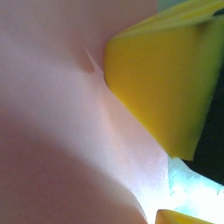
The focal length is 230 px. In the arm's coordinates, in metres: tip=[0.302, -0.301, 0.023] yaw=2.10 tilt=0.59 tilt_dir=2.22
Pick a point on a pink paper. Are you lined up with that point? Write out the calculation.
Pink paper: at (31, 141)
Going straight down, the gripper lands at: (99, 219)
Offset right in the picture ~ -0.023 m
Offset up in the picture ~ 0.039 m
Picture right, in the arm's axes = (cos(yaw), sin(yaw)) = (cos(2.10), sin(2.10)) = (-0.505, 0.863)
Picture up, in the arm's axes = (-sin(yaw), cos(yaw)) = (-0.863, -0.505)
Move = offset right * picture right + offset up * picture up = -0.023 * (-0.505, 0.863) + 0.039 * (-0.863, -0.505) = (-0.022, -0.040) m
Target = tip + move = (0.302, -0.301) + (-0.022, -0.040) = (0.280, -0.341) m
Length of the move = sqrt((-0.022)**2 + (-0.040)**2) = 0.046 m
Lined up (within 0.02 m)? 0.046 >= 0.02, so no
